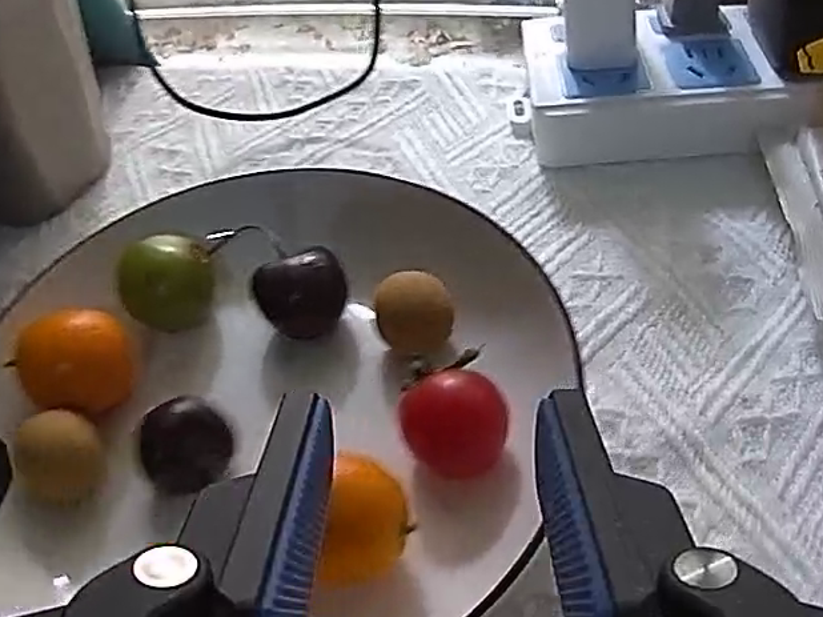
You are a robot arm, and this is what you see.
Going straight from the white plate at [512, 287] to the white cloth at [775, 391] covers 82 mm.
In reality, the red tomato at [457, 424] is 27 mm wide.
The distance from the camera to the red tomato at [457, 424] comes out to 192 mm.
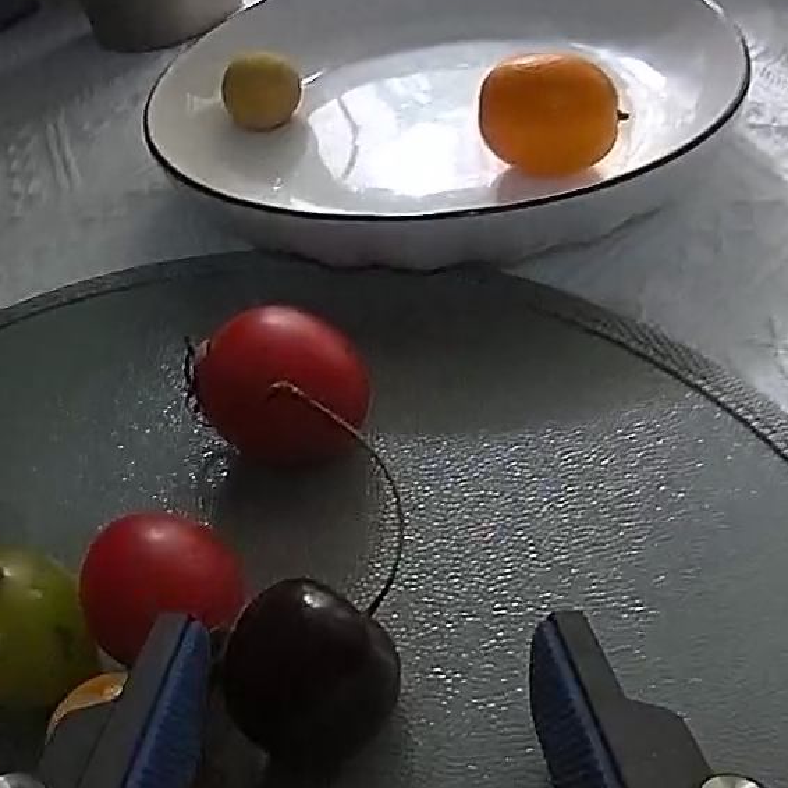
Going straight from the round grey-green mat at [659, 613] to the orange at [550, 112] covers 127 mm.
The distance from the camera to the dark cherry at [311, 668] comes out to 116 mm.
